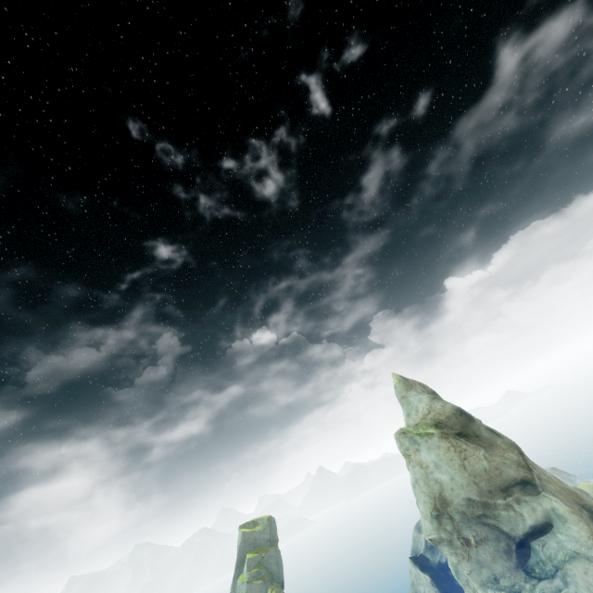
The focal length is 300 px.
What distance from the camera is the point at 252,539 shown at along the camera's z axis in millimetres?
52031

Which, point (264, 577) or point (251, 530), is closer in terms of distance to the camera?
point (264, 577)

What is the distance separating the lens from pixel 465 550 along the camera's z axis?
94.9 ft

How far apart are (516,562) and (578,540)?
18.6 feet

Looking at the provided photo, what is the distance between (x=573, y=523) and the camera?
2541 centimetres

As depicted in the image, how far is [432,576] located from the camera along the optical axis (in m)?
40.7

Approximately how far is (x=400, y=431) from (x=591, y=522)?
16.9 m

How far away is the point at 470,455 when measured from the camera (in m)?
31.6

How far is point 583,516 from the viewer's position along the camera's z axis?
25516mm

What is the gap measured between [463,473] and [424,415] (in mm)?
6832

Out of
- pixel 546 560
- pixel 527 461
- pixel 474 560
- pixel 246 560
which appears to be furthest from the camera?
pixel 246 560

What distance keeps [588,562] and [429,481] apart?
12.4 m

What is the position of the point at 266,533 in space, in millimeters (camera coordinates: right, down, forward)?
(-5307, 41718, 52250)

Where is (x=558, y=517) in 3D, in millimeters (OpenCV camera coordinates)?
(23270, 19646, 26359)

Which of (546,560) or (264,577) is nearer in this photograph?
(546,560)

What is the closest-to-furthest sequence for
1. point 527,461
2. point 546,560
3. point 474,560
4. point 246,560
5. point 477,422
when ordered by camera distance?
point 546,560, point 474,560, point 527,461, point 477,422, point 246,560

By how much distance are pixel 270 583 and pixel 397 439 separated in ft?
112

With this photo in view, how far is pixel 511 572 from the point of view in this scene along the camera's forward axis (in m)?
26.5

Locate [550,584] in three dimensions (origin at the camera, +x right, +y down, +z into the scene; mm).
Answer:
(20735, 23454, 24172)

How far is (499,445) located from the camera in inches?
1268

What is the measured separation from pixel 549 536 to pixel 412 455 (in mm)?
12515

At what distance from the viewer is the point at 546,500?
2742 centimetres
